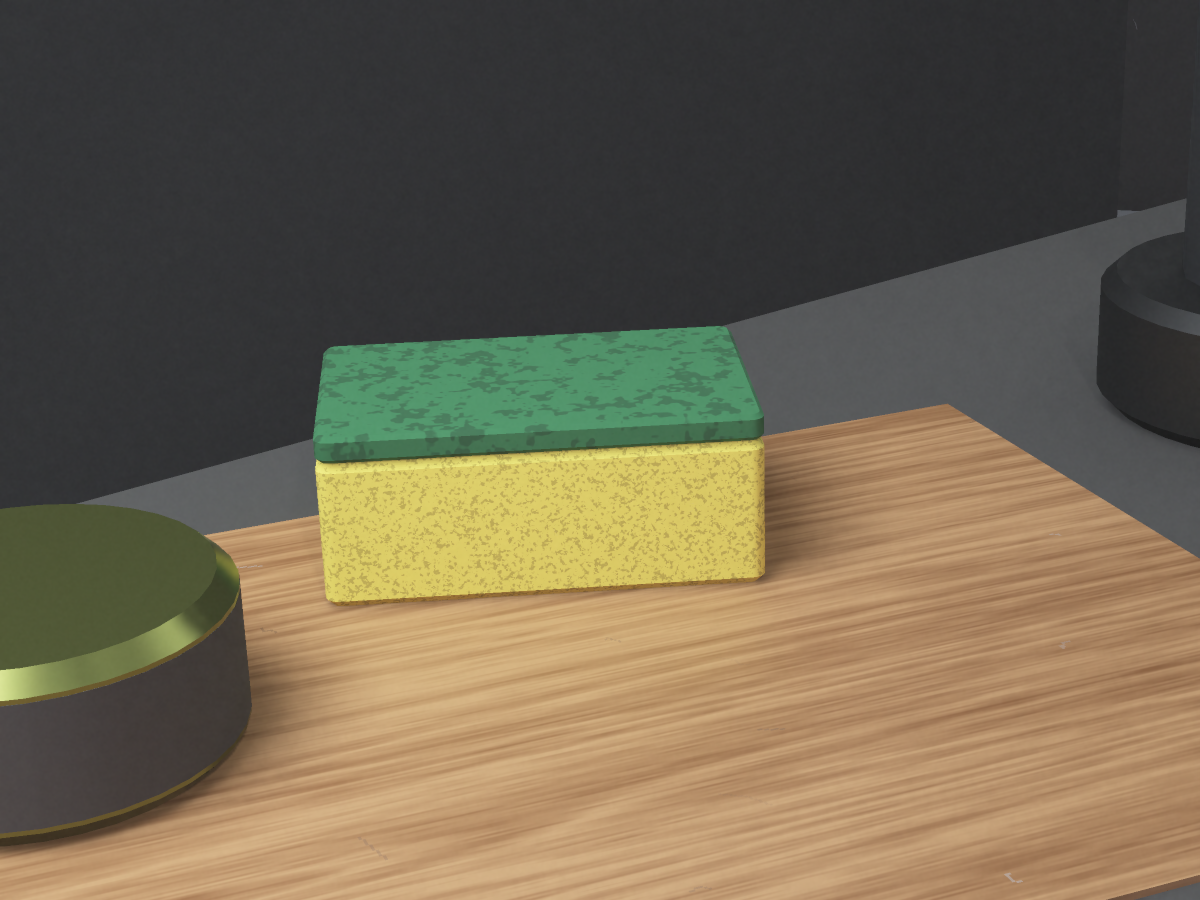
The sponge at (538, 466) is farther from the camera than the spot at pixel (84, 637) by 81 millimetres.
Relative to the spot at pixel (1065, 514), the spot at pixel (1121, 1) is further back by 670 millimetres.
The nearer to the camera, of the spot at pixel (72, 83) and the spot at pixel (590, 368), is the spot at pixel (590, 368).
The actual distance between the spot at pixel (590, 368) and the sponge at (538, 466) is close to 40 millimetres.
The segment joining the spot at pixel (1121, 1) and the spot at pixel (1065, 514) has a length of 735 millimetres.
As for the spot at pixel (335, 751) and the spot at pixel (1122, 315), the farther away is the spot at pixel (1122, 315).
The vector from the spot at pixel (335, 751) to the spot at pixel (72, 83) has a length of 490 millimetres.
